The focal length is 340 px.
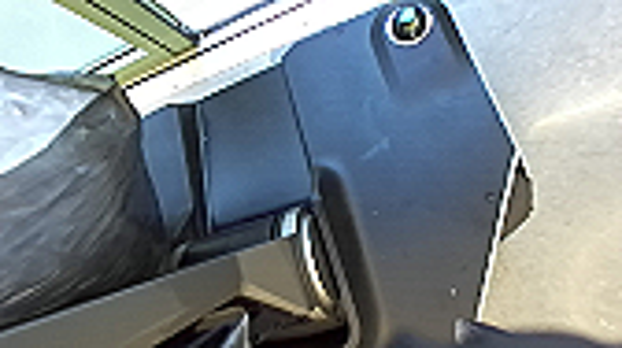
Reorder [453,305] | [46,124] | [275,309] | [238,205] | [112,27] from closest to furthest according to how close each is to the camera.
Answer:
[46,124] < [275,309] < [453,305] < [238,205] < [112,27]

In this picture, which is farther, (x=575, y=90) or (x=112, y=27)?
(x=112, y=27)

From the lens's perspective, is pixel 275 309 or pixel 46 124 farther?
pixel 275 309

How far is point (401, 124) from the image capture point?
1.353ft

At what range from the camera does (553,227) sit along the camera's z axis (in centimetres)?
57.0

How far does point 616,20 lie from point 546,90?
0.531 feet

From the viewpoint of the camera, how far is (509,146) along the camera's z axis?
36.4 cm

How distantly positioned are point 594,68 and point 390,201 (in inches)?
19.03

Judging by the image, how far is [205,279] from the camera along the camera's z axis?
0.224 m

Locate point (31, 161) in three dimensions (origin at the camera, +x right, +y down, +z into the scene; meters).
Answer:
(-0.186, -0.009, 0.223)

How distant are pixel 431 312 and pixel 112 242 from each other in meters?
0.317

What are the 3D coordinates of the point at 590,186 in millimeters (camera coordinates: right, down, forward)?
(471, 22, 558)

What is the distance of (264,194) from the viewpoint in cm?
47.8

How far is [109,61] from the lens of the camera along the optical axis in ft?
3.089

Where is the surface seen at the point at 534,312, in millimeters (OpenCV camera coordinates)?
(389, 241, 575)

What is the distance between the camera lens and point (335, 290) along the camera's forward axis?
361 mm

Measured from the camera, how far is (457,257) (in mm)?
360

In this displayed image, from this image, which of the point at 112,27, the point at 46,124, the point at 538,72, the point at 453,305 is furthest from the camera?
the point at 112,27

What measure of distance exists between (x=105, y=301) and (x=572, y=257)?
2.217 ft

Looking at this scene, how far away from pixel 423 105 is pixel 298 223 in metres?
0.211

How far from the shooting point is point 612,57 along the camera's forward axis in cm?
56.9

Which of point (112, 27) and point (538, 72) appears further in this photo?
point (112, 27)

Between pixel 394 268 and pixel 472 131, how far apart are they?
0.179 m
